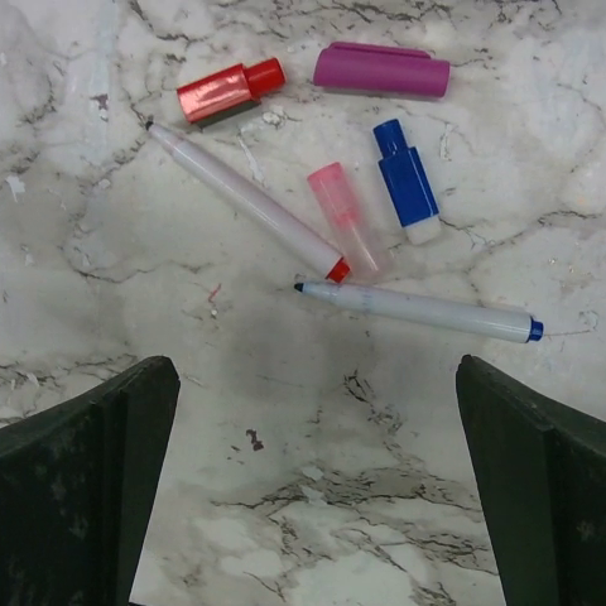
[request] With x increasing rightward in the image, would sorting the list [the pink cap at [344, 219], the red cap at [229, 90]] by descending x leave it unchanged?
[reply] yes
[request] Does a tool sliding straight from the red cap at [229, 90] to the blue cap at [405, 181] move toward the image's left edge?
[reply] no
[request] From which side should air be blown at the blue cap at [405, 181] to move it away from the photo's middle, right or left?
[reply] left
